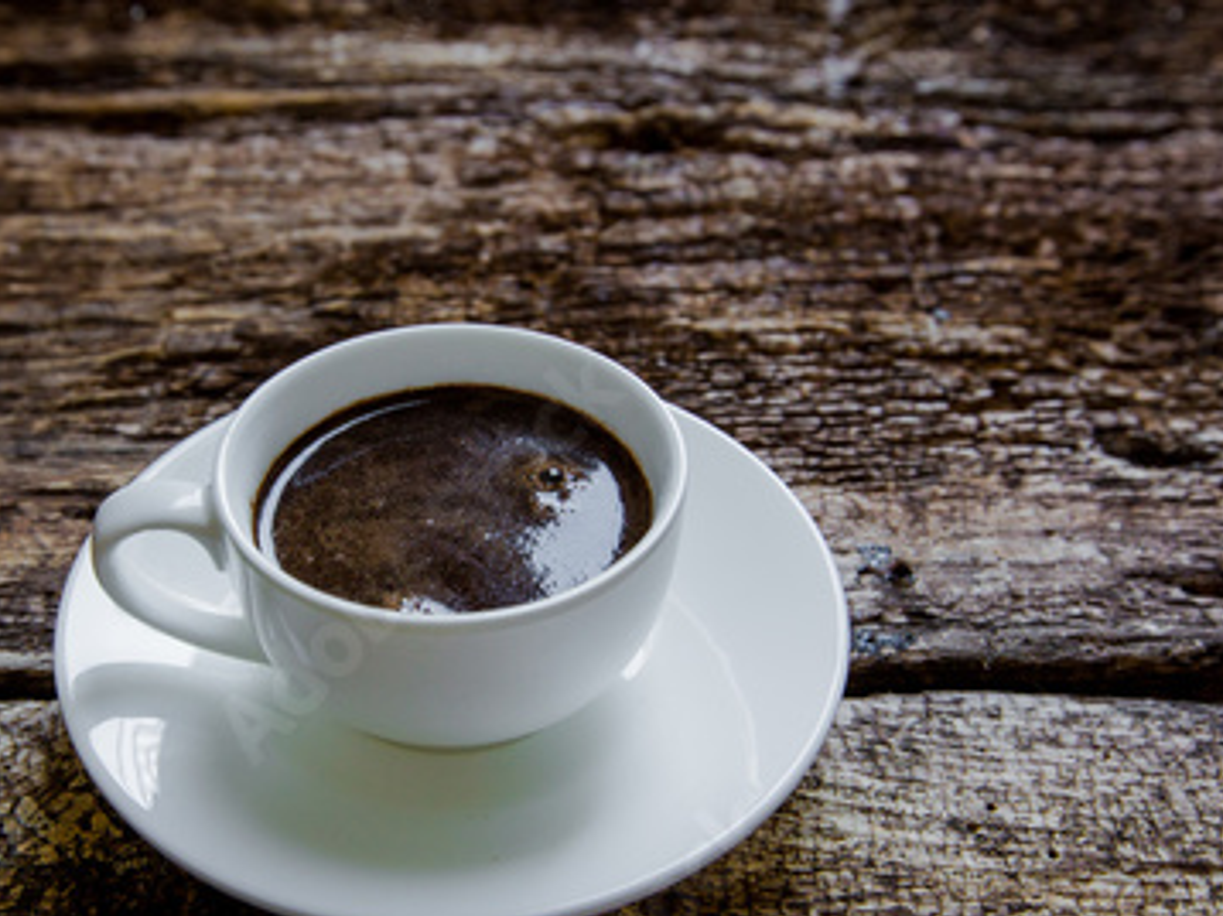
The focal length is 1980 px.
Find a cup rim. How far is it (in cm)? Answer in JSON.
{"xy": [479, 613], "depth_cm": 32.6}
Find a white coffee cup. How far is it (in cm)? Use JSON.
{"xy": [380, 640], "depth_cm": 32.0}
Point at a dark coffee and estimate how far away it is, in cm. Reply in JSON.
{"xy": [452, 500], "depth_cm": 36.2}
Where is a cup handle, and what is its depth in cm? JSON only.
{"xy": [158, 593], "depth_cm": 35.6}
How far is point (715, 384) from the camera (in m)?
0.460
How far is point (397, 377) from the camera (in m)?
0.383
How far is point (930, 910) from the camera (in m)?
0.346
